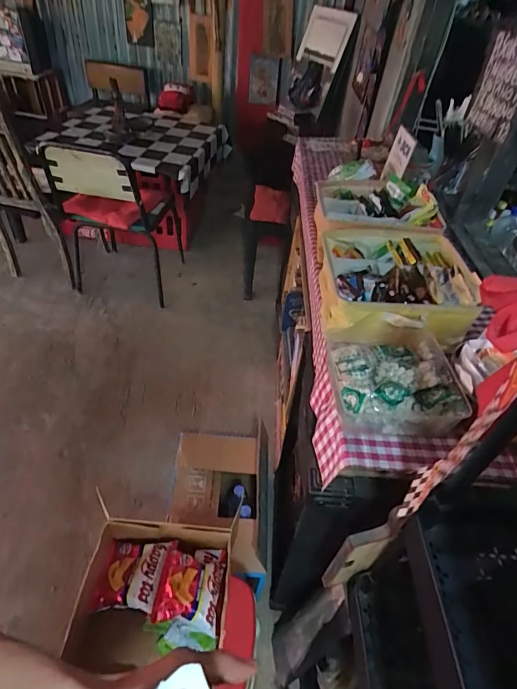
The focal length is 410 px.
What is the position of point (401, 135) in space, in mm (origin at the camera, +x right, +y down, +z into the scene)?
(412, -603, 1192)

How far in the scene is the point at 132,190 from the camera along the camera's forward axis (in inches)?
59.91

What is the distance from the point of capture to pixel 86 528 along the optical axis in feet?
4.207

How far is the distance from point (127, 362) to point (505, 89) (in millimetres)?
1557

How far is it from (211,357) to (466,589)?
143.7 cm

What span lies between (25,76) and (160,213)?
94.4 cm

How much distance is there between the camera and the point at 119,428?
159.1 cm

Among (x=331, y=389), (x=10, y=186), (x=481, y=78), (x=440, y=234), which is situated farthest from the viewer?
(x=10, y=186)

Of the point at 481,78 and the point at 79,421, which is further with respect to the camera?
the point at 79,421

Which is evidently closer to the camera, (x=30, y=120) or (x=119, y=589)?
(x=119, y=589)

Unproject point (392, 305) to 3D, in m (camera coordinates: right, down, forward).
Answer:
(0.240, -0.070, 0.736)

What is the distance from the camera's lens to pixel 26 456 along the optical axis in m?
1.456

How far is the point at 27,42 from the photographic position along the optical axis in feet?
5.543

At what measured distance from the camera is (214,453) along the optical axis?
4.101 feet

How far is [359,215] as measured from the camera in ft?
3.353

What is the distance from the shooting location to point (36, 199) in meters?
1.602

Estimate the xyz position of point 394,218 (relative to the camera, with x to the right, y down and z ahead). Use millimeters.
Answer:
(328, -303, 992)

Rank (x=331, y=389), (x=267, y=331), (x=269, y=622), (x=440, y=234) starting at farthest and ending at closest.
1. (x=267, y=331)
2. (x=269, y=622)
3. (x=440, y=234)
4. (x=331, y=389)

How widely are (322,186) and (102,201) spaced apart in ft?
2.998

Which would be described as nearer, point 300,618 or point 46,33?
point 300,618

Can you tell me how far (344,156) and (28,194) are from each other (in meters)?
1.214

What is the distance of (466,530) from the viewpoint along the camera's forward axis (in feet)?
1.804

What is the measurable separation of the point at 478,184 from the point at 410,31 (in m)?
1.001
